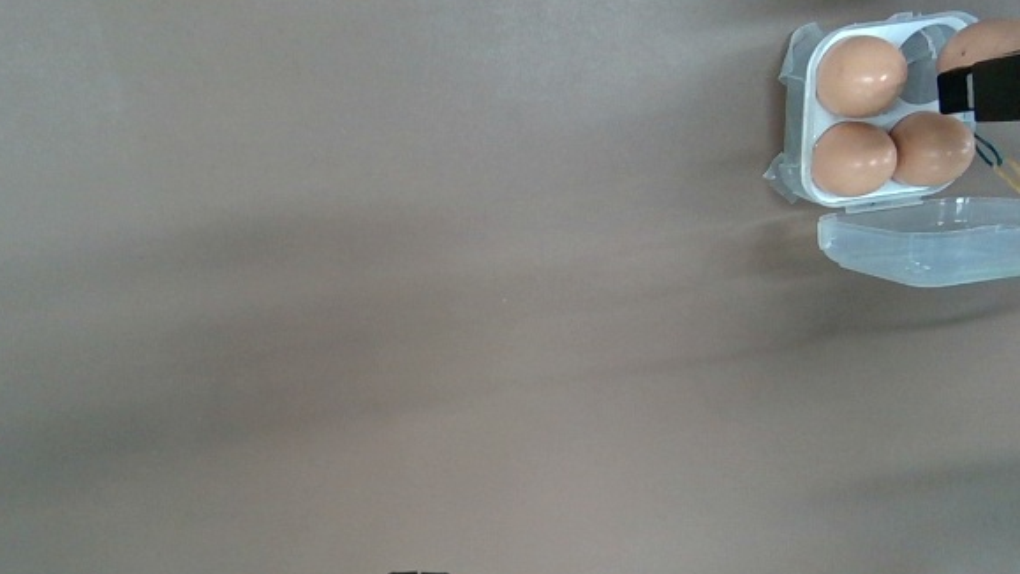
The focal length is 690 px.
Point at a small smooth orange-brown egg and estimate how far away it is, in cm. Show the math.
Pixel: (853, 154)
Edges: (854, 122), (854, 196)
Apparent size = 196 - 122 = 74 px
Physical size ~ 4.1 cm
Depth = focal length * physical size / apparent size = 690 * 4.1 / 74 = 38.2 cm
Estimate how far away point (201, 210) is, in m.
0.406
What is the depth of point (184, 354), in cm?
43.8
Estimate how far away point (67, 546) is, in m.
0.482
